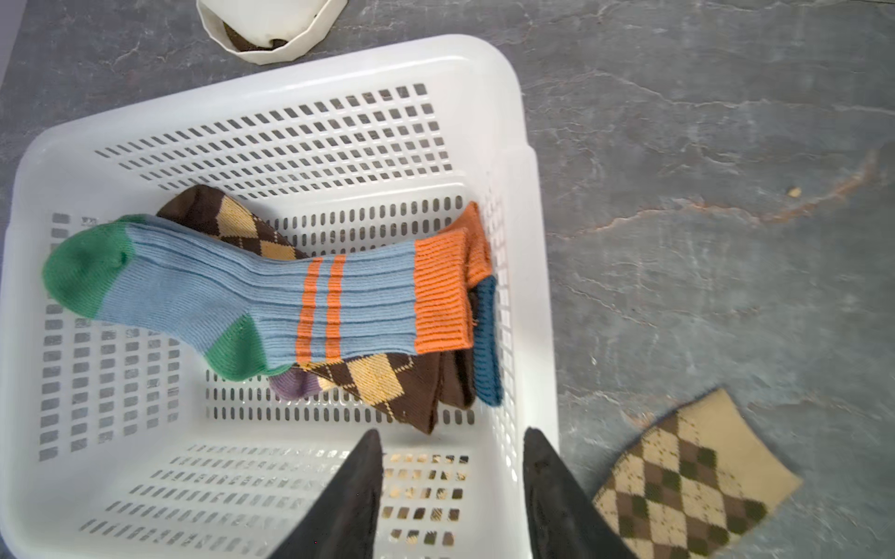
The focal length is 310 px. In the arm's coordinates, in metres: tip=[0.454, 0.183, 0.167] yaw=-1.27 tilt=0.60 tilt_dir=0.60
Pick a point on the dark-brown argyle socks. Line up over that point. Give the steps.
Dark-brown argyle socks: at (387, 387)
Where the gripper would land: (481, 381)
Offset right in the image ≈ -0.069 m
Offset up in the image ≈ -0.012 m
Image right, in the arm's axes = (cos(yaw), sin(yaw)) = (cos(-1.27), sin(-1.27)) = (0.296, -0.955)
Image up, in the arm's axes = (-sin(yaw), cos(yaw)) = (0.955, 0.296)
Move = offset right × image right + offset up × image up = -0.069 × (0.296, -0.955) + (-0.012) × (0.955, 0.296) = (-0.032, 0.062) m
Goal = tip + move = (0.454, 0.183) + (-0.032, 0.062) = (0.422, 0.245) m
Length of the move = √((-0.032)² + 0.062²) = 0.070 m
Already lined up (within 0.02 m)? 0.070 ≥ 0.02, so no
